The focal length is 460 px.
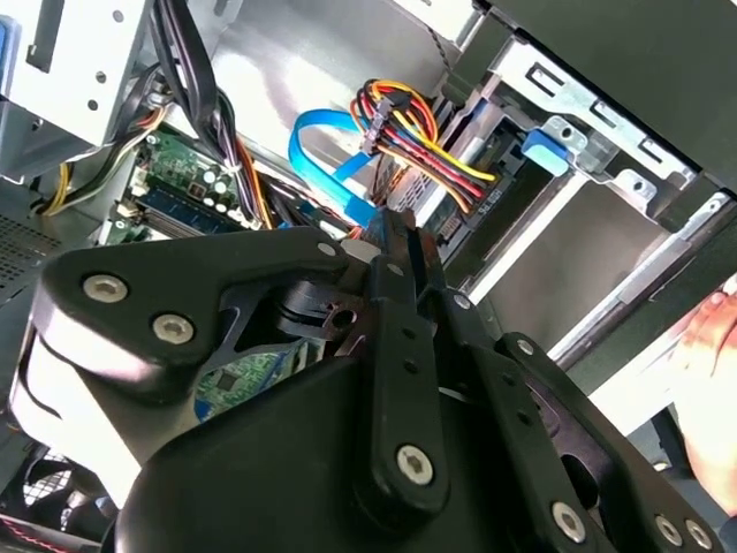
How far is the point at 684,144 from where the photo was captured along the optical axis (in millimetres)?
143

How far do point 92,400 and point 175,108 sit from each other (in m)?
0.27

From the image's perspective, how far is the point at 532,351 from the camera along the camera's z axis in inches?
4.78

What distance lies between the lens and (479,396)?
0.09 metres

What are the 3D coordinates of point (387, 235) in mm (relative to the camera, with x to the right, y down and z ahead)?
(6, -12, 142)

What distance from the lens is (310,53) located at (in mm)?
290

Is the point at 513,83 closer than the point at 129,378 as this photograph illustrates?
No

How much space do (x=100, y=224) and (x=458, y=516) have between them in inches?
13.99

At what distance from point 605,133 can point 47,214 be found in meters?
0.35

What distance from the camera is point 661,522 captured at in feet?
0.27

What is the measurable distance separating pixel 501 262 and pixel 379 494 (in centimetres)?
14.1

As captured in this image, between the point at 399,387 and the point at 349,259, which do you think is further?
the point at 349,259

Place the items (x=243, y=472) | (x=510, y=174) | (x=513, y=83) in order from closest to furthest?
1. (x=243, y=472)
2. (x=513, y=83)
3. (x=510, y=174)

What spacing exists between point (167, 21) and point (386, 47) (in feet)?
0.51

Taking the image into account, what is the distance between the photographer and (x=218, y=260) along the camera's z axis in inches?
3.67

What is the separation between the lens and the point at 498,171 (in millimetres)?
163

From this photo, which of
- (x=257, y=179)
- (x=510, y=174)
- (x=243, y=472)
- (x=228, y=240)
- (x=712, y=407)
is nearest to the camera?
(x=243, y=472)

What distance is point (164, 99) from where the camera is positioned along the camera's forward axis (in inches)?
10.24

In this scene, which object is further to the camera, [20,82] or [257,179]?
[257,179]

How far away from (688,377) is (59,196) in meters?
0.51

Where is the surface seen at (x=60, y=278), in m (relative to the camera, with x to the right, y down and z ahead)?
(-0.048, 0.001, 0.071)

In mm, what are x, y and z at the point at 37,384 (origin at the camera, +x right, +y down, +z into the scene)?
(-56, 19, 77)

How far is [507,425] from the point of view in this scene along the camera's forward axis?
3.23 inches
